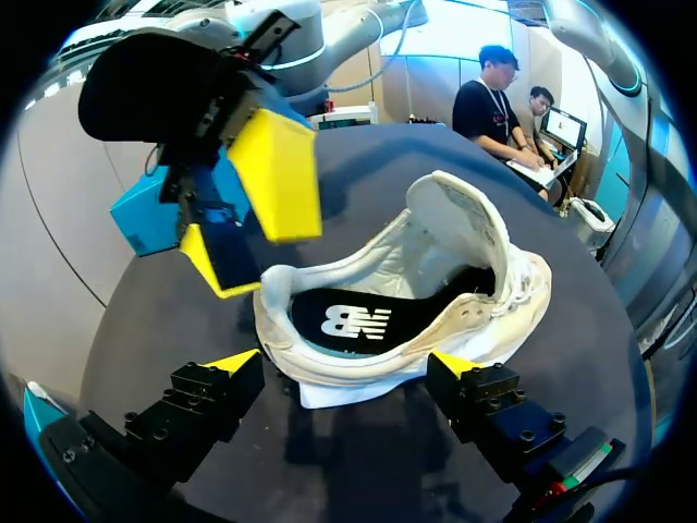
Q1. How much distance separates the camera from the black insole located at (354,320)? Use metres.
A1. 0.156 metres or so.

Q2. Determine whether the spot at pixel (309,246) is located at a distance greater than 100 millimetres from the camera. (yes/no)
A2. Yes

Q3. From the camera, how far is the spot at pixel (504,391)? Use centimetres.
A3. 5.7 centimetres.

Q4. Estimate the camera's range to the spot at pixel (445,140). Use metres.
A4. 0.629 metres.

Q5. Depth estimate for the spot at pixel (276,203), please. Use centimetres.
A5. 6.3 centimetres, roughly.

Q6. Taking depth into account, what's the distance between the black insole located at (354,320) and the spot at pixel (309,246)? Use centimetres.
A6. Just about 18.4 centimetres.

